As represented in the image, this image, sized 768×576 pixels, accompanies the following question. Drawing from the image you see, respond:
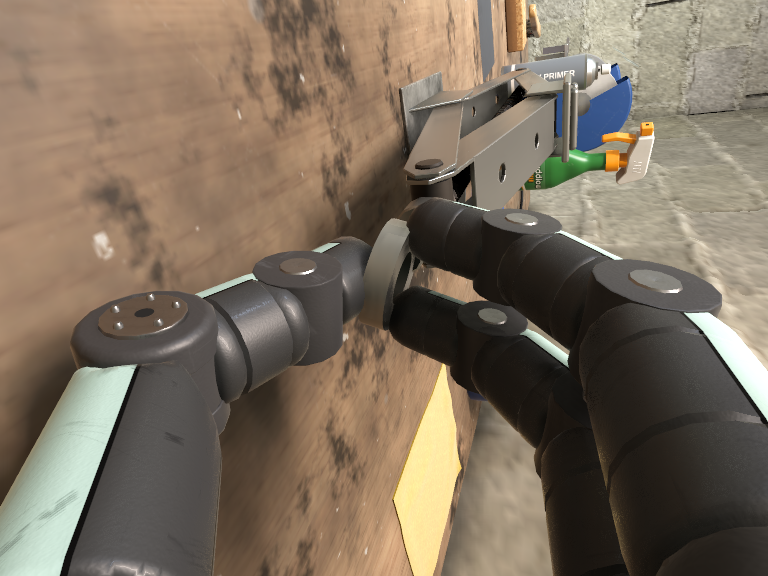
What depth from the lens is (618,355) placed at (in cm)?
7.5

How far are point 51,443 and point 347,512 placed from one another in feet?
0.728

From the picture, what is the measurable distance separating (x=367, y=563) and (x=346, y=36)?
12.16 inches

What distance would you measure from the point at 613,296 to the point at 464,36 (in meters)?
0.506

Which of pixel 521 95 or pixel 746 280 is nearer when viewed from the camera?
pixel 521 95

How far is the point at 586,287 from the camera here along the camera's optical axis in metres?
0.096

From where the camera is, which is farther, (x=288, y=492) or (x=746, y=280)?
(x=746, y=280)

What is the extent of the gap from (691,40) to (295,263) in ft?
8.156

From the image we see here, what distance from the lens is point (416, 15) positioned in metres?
0.352

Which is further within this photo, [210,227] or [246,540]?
[246,540]

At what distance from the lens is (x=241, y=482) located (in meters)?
0.174

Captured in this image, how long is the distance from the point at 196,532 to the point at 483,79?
0.658 m

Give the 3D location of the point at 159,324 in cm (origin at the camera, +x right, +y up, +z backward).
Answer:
(-4.4, -0.7, -9.0)

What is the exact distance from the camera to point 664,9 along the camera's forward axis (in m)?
1.942

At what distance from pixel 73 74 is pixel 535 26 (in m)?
1.123

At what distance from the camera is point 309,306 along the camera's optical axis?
0.388 ft

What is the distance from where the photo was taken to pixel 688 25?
1941 mm

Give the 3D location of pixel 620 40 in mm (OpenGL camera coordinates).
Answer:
(1044, 1093, -2044)

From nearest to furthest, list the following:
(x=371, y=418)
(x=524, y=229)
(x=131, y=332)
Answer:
(x=131, y=332), (x=524, y=229), (x=371, y=418)

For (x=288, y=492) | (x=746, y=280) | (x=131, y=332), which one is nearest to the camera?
(x=131, y=332)

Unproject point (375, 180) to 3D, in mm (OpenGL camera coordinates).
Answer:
(-5, 66, -286)

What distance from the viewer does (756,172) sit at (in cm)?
134.4

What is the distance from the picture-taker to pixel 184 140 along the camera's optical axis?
0.144 m
